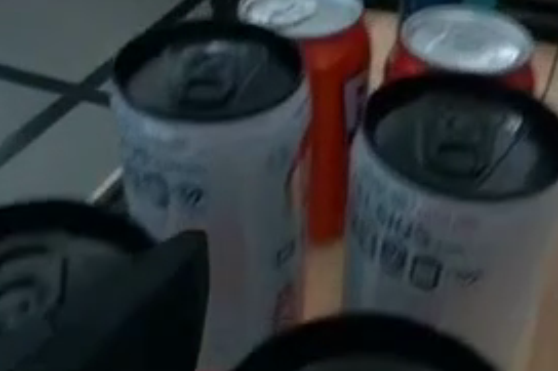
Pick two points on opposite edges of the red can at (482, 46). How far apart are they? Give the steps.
True size ≈ 5.4 cm
Endpoints: (399, 41), (532, 50)
Apparent size = sqrt((532 - 399)^2 + (50 - 41)^2) = 133 px
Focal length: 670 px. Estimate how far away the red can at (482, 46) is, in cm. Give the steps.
Distance from the camera = focal length * true size / apparent size = 670 * 5.4 / 133 = 27.2 cm
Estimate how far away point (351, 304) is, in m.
0.190
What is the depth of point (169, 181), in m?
0.176
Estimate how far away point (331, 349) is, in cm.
11.4
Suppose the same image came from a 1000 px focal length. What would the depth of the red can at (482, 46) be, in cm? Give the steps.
Distance from the camera = focal length * true size / apparent size = 1000 * 5.4 / 133 = 40.6 cm
